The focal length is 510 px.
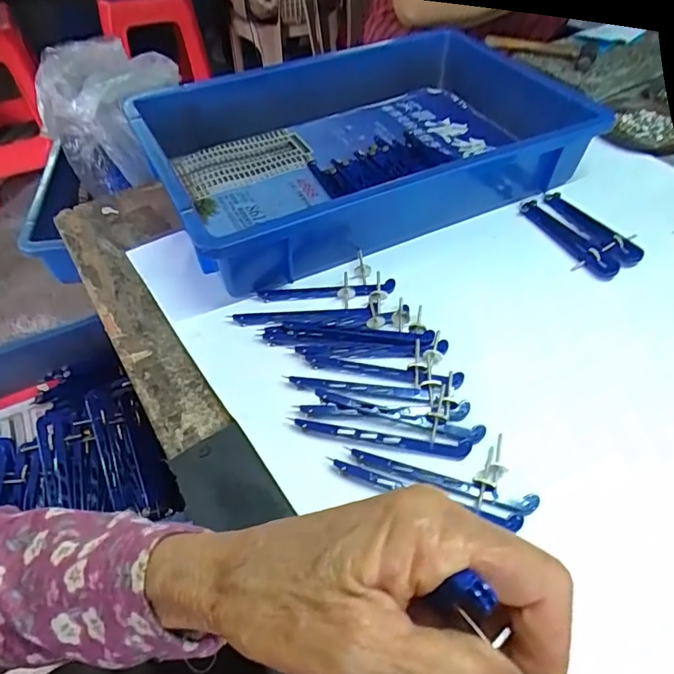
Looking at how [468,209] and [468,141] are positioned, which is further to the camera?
[468,141]

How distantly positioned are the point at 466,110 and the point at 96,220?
17.97 inches

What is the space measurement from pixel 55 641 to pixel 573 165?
567mm

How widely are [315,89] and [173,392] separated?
1.346ft

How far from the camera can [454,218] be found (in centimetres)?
49.7

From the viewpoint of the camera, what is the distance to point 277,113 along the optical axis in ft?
1.97

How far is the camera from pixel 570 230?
0.50 meters

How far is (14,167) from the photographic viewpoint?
1.92m

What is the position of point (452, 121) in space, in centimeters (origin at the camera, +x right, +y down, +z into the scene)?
(14.1, -26.4, 62.1)

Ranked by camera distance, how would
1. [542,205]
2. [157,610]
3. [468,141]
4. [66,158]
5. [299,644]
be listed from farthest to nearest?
[66,158], [468,141], [542,205], [157,610], [299,644]

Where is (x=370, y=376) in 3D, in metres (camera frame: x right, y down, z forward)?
(0.025, 0.030, 0.387)

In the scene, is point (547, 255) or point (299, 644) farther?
point (547, 255)

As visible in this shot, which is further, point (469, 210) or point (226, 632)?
point (469, 210)

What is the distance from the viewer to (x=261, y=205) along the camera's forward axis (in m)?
0.55

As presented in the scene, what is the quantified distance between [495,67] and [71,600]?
2.344 feet

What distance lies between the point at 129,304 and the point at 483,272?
318 millimetres

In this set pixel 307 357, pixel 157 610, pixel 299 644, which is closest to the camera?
pixel 299 644

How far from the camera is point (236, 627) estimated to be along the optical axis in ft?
0.47

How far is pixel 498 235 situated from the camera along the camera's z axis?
48.4cm

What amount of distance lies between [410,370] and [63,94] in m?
0.57

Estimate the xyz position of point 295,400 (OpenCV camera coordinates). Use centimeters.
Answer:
(-3.1, 4.7, 37.3)

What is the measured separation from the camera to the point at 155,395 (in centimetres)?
38.8

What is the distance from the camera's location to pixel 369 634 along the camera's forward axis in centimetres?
12.6
